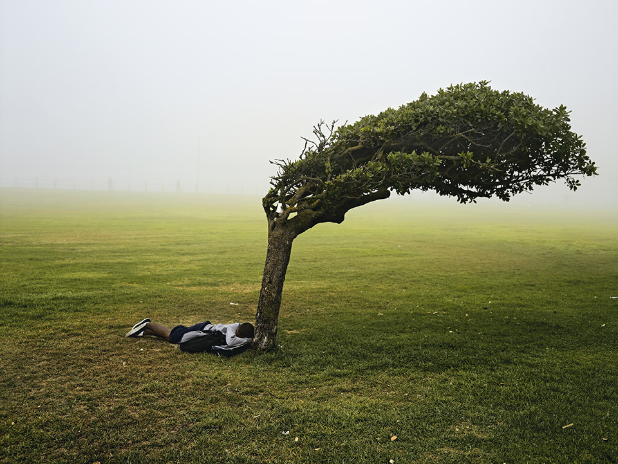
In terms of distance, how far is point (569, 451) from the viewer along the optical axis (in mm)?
4988

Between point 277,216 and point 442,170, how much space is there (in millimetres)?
3428

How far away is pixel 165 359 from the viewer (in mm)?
7684

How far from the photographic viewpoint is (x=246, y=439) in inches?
205

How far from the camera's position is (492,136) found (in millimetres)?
8523

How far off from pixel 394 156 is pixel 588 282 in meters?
10.9

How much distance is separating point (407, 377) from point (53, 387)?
5.26m

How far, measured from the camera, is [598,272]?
56.2ft

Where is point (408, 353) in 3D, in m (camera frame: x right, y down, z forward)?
(1.78, 2.18, 8.05)

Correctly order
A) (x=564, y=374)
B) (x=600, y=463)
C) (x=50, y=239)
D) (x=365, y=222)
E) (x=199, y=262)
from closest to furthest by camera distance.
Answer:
1. (x=600, y=463)
2. (x=564, y=374)
3. (x=199, y=262)
4. (x=50, y=239)
5. (x=365, y=222)

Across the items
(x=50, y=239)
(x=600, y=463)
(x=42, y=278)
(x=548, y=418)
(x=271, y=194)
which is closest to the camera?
(x=600, y=463)

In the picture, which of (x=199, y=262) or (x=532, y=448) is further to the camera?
(x=199, y=262)

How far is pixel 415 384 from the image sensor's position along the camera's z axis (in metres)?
6.77

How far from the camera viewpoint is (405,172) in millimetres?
8062

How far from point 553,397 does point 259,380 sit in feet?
13.8

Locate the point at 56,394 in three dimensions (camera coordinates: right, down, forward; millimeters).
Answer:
(-3520, 2269, 6258)

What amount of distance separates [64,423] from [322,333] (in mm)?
5043

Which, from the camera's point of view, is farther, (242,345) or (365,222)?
(365,222)

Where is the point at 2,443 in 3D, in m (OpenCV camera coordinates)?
(-3.43, 2.37, 5.04)

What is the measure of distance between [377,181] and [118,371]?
537 cm

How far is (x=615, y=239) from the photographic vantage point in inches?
1257

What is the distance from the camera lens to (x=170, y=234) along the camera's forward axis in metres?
29.3

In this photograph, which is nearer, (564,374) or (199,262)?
(564,374)
